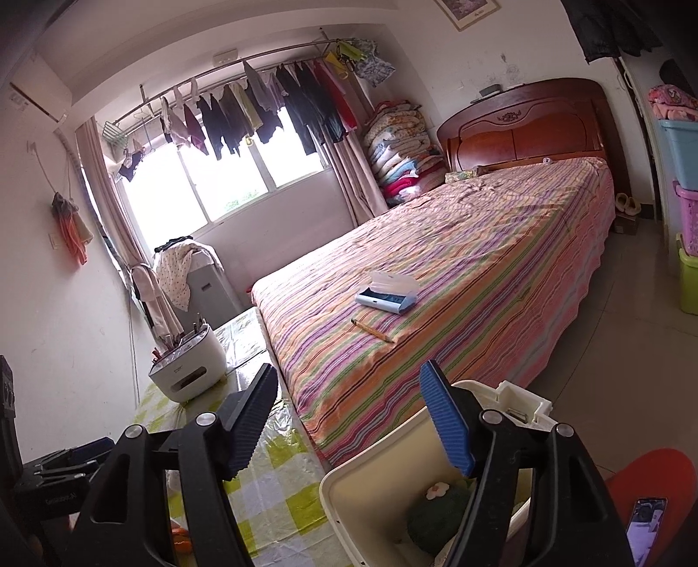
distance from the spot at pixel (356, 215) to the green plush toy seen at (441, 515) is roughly 3.01 m
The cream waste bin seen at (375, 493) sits 0.25 m from the camera.
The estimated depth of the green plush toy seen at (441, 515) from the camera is 0.24 m.
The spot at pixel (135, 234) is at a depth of 1.46 m.
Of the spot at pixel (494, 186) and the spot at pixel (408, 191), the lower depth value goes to the spot at pixel (494, 186).
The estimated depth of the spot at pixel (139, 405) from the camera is 0.67 m.
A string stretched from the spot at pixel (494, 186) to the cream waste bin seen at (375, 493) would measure 1.55 m.
